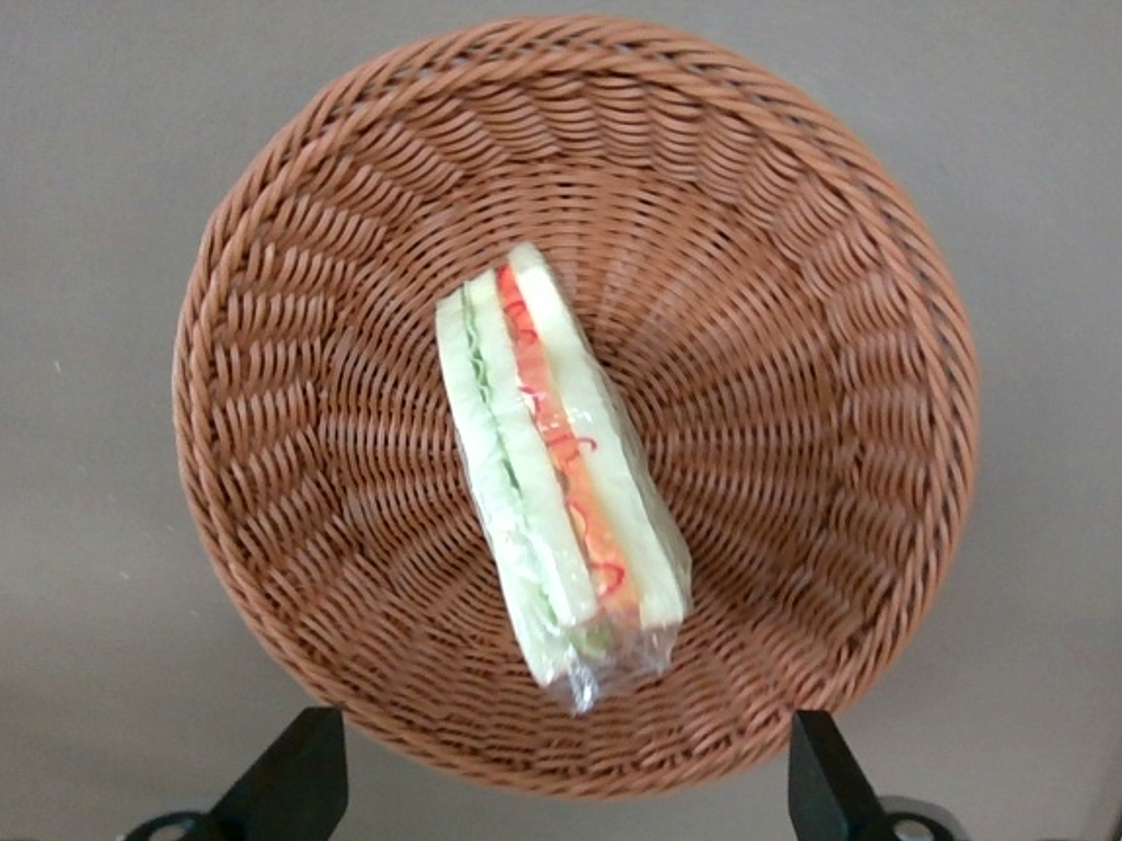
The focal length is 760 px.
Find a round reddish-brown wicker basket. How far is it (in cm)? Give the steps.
Position in the image: (761, 287)
Edge pixels: (176, 406), (976, 406)
Apparent size = 976 − 176 = 800 px
Actual size ≈ 28.4 cm
Distance from the camera = focal length × actual size / apparent size = 760 × 28.4 / 800 = 27.0 cm
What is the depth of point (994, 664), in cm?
35.3
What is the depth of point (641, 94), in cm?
24.2
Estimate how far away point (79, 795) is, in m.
0.40
